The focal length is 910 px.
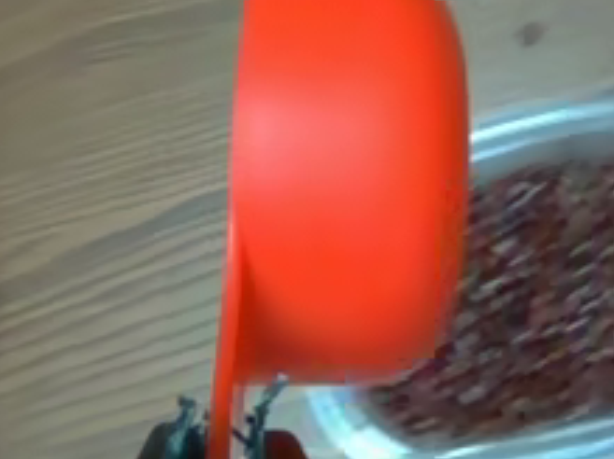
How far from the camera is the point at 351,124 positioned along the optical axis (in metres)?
0.090

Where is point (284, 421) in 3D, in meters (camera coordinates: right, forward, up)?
(-0.010, 0.408, -0.083)

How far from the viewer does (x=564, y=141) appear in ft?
1.094

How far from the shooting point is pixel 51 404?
1.428 feet

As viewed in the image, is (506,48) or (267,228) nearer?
(267,228)

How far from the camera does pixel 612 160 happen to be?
1.147 ft

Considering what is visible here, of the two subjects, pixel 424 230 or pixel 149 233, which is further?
pixel 149 233

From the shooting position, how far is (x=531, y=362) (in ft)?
1.128

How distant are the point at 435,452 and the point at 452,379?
27mm

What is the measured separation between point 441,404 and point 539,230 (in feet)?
0.246

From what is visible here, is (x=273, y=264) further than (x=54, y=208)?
No

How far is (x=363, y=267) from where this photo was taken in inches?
3.61

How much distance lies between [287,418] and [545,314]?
0.126 m

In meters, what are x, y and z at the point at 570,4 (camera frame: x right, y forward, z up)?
(0.116, 0.403, 0.100)

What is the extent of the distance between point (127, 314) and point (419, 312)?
352 mm

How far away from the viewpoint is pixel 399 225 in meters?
0.091

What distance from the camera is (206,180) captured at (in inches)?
17.00

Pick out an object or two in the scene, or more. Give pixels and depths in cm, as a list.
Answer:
- orange scoop (337,174): 8.9 cm
